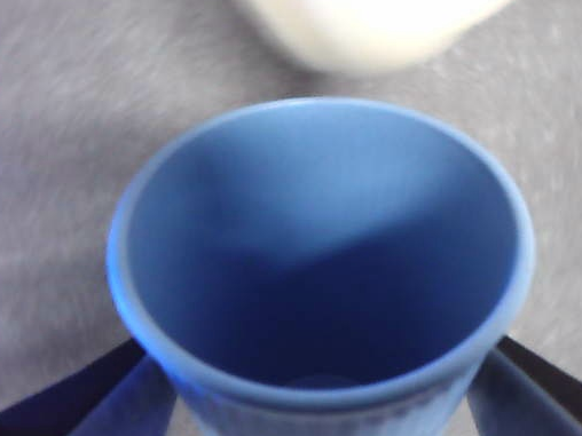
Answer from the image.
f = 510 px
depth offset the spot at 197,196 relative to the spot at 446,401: 34 mm
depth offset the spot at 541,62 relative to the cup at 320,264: 158 mm
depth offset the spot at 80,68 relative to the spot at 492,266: 69 mm
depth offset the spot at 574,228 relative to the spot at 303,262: 223 mm
